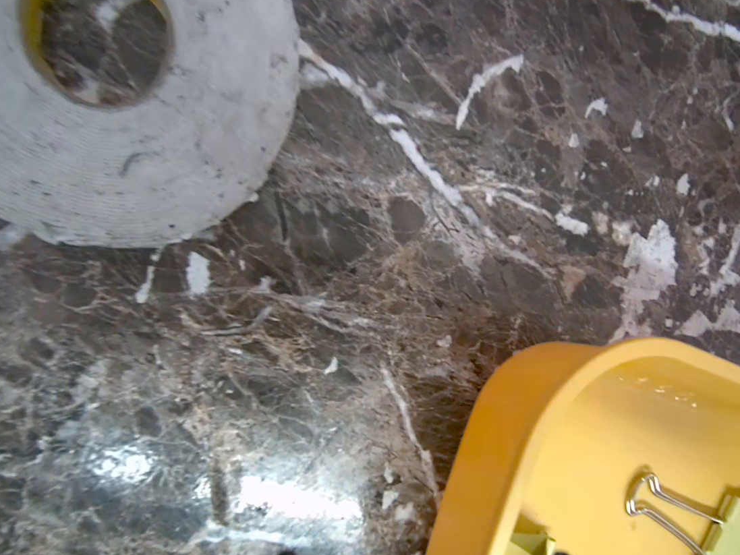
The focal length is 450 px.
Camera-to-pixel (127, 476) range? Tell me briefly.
Depth: 17.0 centimetres.
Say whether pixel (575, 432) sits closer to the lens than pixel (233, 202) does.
Nope
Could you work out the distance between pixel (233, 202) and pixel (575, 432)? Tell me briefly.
17.3 centimetres
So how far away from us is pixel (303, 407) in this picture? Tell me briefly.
Maybe 18.1 centimetres.
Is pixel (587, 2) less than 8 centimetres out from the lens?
Nope
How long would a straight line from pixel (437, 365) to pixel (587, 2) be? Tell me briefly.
Estimated: 16.5 centimetres.
